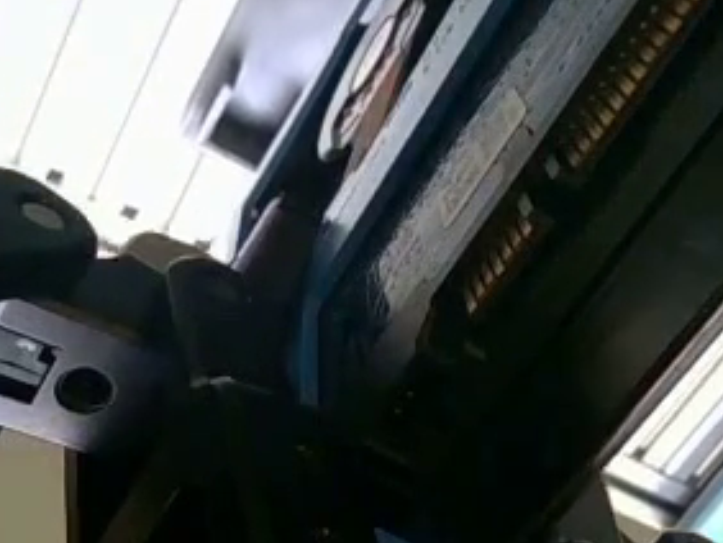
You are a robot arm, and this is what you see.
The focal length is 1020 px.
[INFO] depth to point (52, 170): 50.5 centimetres.
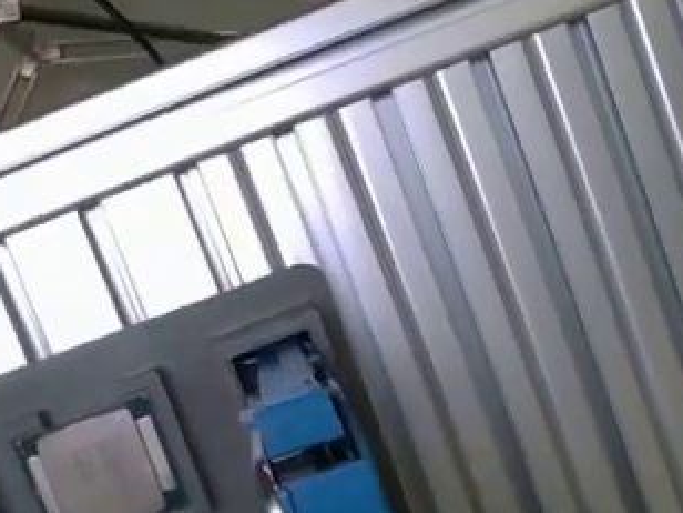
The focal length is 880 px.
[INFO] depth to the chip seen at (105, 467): 30.7 centimetres.
